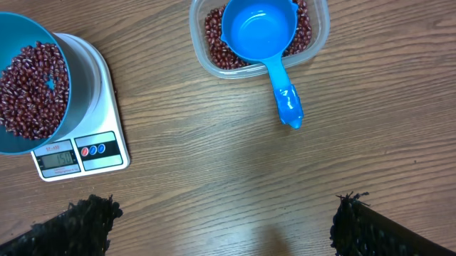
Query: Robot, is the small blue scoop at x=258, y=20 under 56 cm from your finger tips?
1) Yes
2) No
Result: 1
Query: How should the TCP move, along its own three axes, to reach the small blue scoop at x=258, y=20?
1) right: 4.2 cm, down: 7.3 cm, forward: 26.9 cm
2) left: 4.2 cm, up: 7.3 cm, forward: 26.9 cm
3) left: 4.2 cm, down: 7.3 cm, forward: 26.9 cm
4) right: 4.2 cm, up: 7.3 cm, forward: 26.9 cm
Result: 4
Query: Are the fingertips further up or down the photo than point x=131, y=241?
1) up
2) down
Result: 1
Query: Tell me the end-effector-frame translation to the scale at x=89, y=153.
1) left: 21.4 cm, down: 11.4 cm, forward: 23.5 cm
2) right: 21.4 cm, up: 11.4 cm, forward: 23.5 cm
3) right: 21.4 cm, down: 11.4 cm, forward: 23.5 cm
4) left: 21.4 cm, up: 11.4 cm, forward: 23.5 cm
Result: 1
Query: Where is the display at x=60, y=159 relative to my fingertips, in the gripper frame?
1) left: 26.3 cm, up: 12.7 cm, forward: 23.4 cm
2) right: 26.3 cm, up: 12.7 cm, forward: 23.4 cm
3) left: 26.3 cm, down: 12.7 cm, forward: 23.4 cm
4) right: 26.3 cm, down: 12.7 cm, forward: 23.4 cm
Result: 3
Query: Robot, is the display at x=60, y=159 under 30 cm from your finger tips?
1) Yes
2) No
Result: 2
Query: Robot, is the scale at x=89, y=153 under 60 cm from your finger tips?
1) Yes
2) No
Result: 1
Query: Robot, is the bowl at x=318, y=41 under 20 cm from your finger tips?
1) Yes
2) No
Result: 2
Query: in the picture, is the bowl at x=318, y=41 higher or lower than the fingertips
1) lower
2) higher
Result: 2
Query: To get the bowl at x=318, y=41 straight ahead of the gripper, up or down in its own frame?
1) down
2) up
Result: 2
